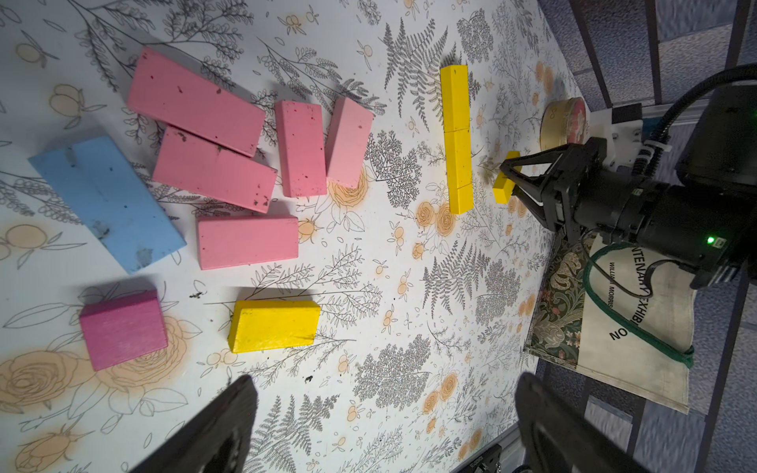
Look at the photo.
Input: Rejecting the object shown higher in the frame, which of the small yellow block at pixel (505, 188) or the lone yellow block at pixel (275, 326) would be chosen?
Output: The lone yellow block.
Input: To come at the magenta cube at pixel (123, 328) from its side facing the gripper, should you approach it from its left or right, in the camera's view?
Output: Right.
Input: For the lone yellow block at pixel (275, 326) to have a smaller x coordinate than the magenta cube at pixel (123, 328), which way must the x-axis increase across the image: right or left?
Output: Left.
Input: If someone denied that the small yellow block at pixel (505, 188) is nearer the camera than the lone yellow block at pixel (275, 326), would they be wrong or right?
Output: Right.
Input: If the lone yellow block at pixel (275, 326) and the small yellow block at pixel (505, 188) were packed into a tray keeping their left-to-right order from the photo, which end would the small yellow block at pixel (505, 188) go in, right or left?
Output: Right.
Input: Sorting objects by depth in ascending order, with depth measured from the camera, which comes first, the small yellow block at pixel (505, 188) or the magenta cube at pixel (123, 328)?
Output: The magenta cube.
